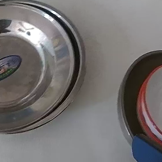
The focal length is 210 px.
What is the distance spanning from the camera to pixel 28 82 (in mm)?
241

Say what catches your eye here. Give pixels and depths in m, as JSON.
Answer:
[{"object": "grey bowl", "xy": [129, 87], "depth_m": 0.209}]

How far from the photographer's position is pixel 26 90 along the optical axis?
237 mm

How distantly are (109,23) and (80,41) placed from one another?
79mm

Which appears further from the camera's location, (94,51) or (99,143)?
(94,51)

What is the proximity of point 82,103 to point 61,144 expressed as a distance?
0.05m

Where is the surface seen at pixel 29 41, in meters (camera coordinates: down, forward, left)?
(-0.049, 0.259, 0.064)

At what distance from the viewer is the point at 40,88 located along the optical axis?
0.777 ft

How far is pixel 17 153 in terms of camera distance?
21.5 cm

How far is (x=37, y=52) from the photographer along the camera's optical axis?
0.26 m

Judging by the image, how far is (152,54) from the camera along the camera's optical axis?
0.23m

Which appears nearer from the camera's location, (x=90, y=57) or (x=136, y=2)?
(x=90, y=57)

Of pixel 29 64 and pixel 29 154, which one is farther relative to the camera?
pixel 29 64

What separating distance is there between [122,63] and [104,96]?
5.3cm

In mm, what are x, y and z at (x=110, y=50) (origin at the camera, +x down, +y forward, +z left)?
(-41, 282, -39)

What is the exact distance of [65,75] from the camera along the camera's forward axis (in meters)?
0.23

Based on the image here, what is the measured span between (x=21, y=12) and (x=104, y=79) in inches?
5.27

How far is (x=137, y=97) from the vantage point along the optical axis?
8.06 inches
